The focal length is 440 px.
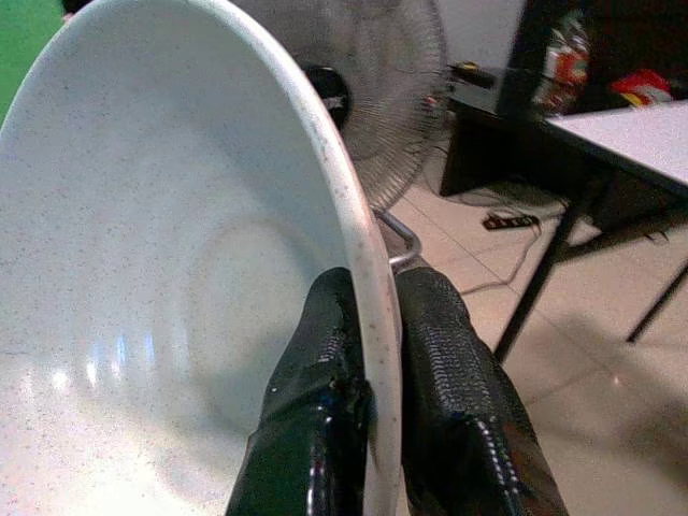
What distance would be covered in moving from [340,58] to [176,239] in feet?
1.58

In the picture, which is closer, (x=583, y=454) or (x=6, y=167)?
(x=6, y=167)

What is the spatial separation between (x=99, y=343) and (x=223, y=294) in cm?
5.2

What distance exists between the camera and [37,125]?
4.94 inches

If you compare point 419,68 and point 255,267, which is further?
point 419,68

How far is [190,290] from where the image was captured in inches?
5.47

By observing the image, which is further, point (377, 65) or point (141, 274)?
point (377, 65)

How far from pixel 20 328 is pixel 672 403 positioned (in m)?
1.16

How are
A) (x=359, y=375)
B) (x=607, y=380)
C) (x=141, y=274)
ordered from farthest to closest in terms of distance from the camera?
(x=607, y=380) → (x=141, y=274) → (x=359, y=375)

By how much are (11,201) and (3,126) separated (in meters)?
0.02

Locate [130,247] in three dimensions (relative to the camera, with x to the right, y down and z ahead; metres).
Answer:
(-0.070, -0.001, 0.143)

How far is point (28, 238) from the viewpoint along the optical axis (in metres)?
0.14

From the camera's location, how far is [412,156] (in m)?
0.67

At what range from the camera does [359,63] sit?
560 mm

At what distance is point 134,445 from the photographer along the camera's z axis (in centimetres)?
14.0

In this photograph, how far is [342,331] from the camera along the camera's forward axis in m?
0.07

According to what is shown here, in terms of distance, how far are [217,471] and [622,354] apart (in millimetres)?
1144

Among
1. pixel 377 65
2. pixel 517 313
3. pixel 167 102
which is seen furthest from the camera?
pixel 517 313

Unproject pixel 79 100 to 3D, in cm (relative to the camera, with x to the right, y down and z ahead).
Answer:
(-7.5, -4.3, 12.2)

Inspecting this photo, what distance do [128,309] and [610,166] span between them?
0.58 meters

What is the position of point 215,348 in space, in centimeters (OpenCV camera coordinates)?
(-4.0, 3.0, 13.7)

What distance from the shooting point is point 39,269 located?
143 mm

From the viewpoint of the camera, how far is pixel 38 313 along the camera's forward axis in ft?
0.48
